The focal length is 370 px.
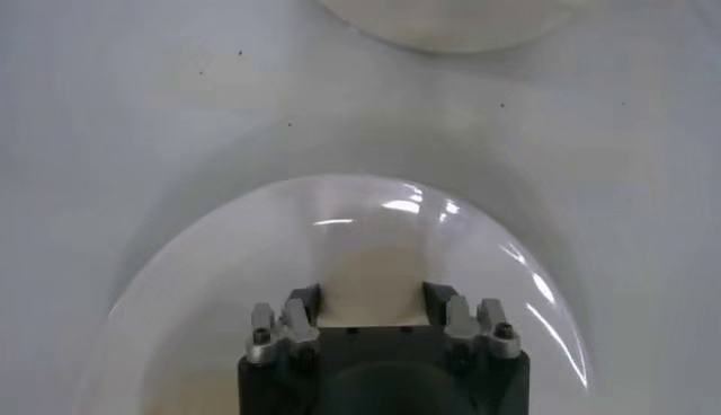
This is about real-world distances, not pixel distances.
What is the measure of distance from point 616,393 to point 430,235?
0.184m

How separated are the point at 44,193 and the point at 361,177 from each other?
21.0 cm

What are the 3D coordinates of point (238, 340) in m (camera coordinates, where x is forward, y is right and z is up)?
(0.240, -0.081, -0.081)

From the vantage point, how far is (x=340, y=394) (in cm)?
12.5

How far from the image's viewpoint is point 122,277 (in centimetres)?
24.4

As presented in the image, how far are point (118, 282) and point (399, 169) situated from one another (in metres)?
0.203

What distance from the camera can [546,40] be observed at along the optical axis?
0.917 feet

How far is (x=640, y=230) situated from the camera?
0.276 metres

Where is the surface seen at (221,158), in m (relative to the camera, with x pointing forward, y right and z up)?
(0.253, -0.097, 0.038)

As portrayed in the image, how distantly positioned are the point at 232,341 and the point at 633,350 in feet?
0.937

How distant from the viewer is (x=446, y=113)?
269 mm

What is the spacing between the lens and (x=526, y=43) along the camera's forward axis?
0.277 meters

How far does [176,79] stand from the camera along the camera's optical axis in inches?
9.99

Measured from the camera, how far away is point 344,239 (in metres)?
0.240

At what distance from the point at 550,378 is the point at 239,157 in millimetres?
260

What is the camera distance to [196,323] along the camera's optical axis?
0.764ft

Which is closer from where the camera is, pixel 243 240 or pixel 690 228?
pixel 243 240

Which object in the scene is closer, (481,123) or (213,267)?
(213,267)

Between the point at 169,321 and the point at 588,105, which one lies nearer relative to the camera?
the point at 169,321

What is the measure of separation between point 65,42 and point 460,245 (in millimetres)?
298

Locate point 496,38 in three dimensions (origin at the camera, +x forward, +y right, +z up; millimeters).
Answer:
(268, 97, 127)
